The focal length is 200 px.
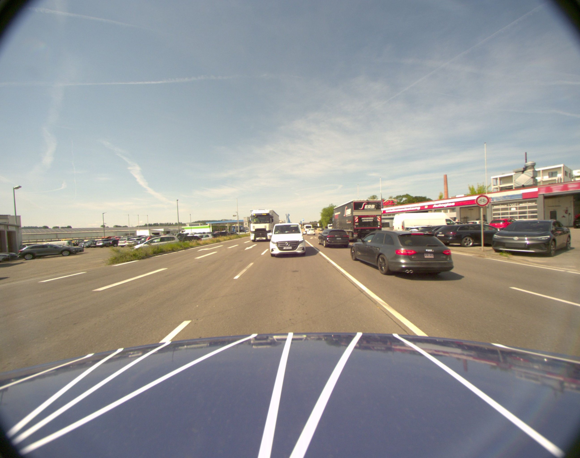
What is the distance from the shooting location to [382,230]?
1712 cm

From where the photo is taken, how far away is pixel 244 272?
7.91 metres

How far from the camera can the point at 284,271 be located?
790 cm

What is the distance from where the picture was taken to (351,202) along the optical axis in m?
17.1

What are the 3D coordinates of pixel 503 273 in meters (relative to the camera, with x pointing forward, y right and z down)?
(7.14, 7.45, 1.48)

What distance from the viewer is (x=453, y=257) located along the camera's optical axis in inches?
188

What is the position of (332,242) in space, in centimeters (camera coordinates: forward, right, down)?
(1383, 279, 77)

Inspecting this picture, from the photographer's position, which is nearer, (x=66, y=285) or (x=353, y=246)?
(x=66, y=285)

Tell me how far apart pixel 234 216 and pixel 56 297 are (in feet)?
108

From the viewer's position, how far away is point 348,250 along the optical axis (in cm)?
1416

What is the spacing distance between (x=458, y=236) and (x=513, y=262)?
14.3 feet

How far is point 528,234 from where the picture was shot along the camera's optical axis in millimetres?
9657

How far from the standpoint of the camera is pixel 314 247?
1644 cm

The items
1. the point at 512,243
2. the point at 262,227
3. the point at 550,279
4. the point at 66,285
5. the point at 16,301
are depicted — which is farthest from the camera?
the point at 262,227

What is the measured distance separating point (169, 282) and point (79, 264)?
1415 centimetres

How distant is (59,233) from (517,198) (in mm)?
112311

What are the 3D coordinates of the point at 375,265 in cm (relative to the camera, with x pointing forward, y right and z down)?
(685, 284, 116)

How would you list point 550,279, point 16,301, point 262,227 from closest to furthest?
1. point 16,301
2. point 550,279
3. point 262,227

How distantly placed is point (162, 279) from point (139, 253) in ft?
22.2

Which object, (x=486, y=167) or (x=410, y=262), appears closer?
(x=410, y=262)

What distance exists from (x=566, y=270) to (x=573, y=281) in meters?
1.61

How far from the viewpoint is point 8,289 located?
719 centimetres

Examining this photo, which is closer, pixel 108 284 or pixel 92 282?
pixel 108 284
